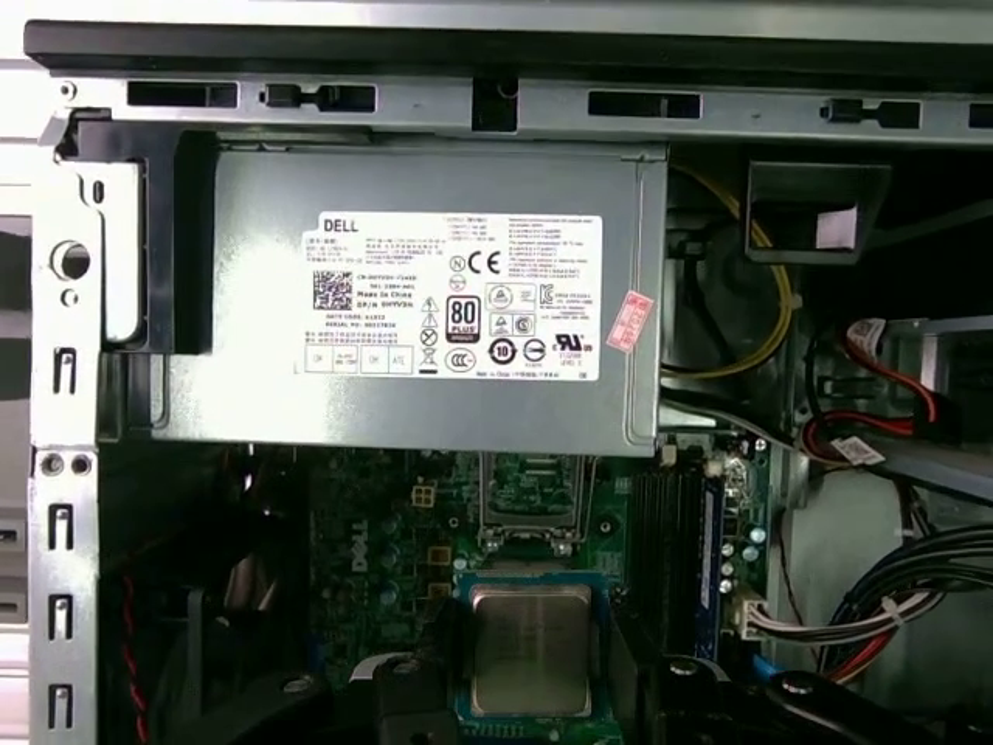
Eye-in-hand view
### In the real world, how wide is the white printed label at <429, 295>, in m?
The real-world width of the white printed label at <429, 295> is close to 0.042m.

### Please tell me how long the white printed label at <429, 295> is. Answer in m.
The span of the white printed label at <429, 295> along its longest direction is 0.076m.

